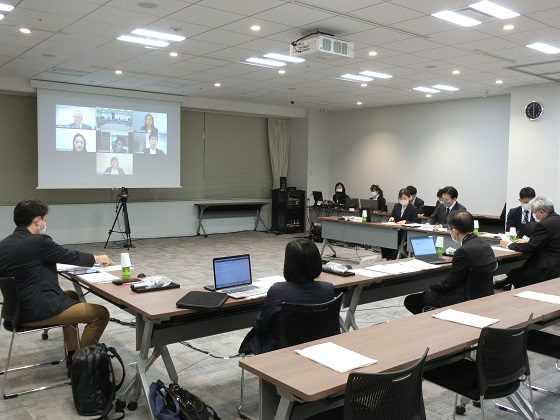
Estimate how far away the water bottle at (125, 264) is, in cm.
405.4
